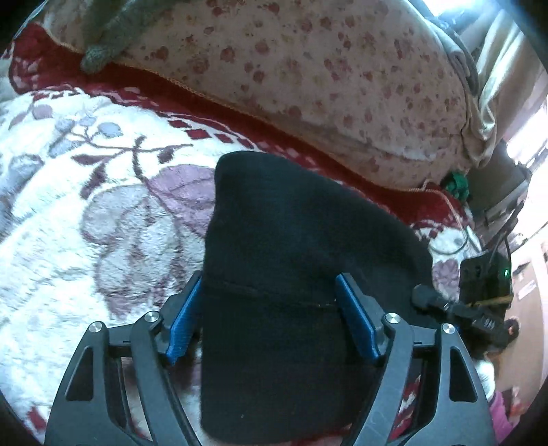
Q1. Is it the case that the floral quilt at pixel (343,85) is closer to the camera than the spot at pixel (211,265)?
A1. no

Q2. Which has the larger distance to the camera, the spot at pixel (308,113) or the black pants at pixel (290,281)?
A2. the spot at pixel (308,113)

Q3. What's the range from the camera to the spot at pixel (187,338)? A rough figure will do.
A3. about 0.08 metres

